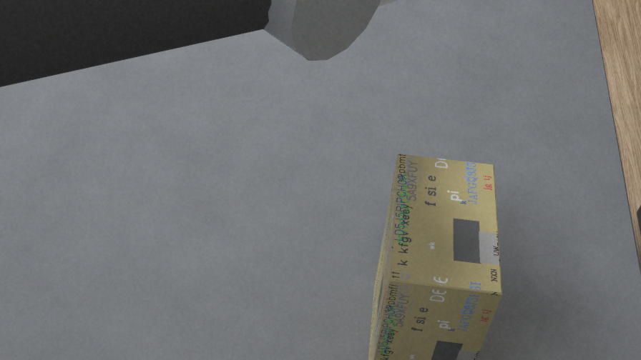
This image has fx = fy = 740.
The vector from the box at (x=437, y=262) to the surface at (x=197, y=83) has a length of 16.5 inches.
The vector from the surface at (x=409, y=296) to the surface at (x=413, y=308) has a length of 0.5 inches.
The vector from the surface at (x=273, y=110) to the surface at (x=129, y=203) has a length of 7.0 inches.
The vector from the surface at (x=181, y=137) to the surface at (x=233, y=23) has a length of 13.3 inches.
